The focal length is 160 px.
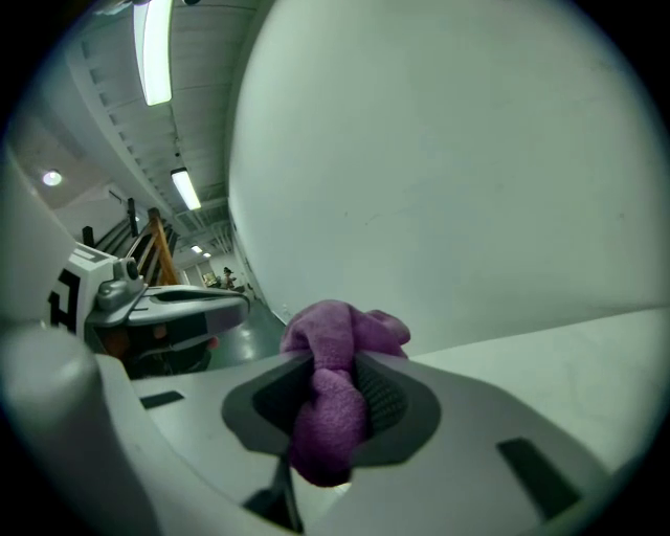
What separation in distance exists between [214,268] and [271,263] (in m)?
3.862

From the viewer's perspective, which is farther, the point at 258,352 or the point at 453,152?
the point at 258,352

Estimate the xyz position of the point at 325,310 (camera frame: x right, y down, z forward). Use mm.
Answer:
(-8, 29, 113)

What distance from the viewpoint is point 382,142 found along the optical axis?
0.247 meters

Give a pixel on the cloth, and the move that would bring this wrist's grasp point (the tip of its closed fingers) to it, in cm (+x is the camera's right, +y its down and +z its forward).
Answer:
[333,344], offset (0.5, -0.6, -1.2)

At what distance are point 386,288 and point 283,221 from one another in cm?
60.8

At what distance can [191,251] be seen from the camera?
342.8cm

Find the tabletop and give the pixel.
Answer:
[586, 344]

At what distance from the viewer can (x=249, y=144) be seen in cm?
77.7

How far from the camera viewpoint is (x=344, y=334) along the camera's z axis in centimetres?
10.1

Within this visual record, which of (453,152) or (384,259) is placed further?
(384,259)

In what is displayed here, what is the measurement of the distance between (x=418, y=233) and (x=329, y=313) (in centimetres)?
24.5

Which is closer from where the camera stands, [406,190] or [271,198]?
[406,190]

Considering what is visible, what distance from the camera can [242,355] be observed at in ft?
5.640

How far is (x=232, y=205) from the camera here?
2122 mm

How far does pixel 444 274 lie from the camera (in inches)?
10.11

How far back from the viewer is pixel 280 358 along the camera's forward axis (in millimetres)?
89

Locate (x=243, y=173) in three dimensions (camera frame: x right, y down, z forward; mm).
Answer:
(-767, -803, 1080)

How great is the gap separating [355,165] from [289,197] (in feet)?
1.253
